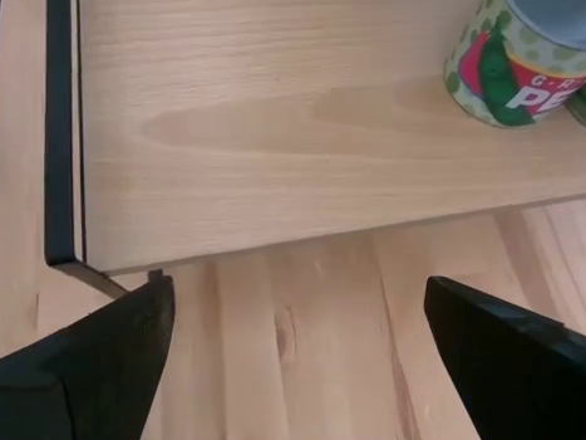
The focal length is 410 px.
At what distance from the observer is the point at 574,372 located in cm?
6.5

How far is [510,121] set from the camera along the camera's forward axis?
8.55 inches

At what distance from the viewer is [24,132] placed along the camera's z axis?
35.4 centimetres

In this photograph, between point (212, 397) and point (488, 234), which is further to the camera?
point (488, 234)

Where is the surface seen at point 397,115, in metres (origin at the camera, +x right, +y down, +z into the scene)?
(0.055, -0.056, 0.220)

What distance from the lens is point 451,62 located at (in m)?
0.224

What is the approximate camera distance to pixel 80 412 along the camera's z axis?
60 mm

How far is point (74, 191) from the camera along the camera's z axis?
0.161 m

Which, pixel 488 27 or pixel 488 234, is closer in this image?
pixel 488 27

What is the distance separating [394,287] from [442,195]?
0.148 meters

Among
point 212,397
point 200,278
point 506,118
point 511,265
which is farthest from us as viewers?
point 511,265

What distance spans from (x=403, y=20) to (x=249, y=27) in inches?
3.60

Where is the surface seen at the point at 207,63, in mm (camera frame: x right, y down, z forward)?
(-47, -85, 220)

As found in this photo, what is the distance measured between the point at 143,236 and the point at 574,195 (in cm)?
21.5

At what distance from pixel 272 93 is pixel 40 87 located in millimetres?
283

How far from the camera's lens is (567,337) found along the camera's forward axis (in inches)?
2.92

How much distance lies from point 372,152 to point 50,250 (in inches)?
6.00

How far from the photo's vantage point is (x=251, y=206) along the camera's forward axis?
0.636ft

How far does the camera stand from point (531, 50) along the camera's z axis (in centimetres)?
17.9

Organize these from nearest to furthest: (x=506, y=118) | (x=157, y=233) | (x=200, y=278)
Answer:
(x=157, y=233)
(x=506, y=118)
(x=200, y=278)

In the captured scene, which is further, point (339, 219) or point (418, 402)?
point (418, 402)

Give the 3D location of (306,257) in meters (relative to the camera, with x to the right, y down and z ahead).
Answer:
(0.011, 0.031, 0.340)

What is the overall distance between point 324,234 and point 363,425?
0.183m
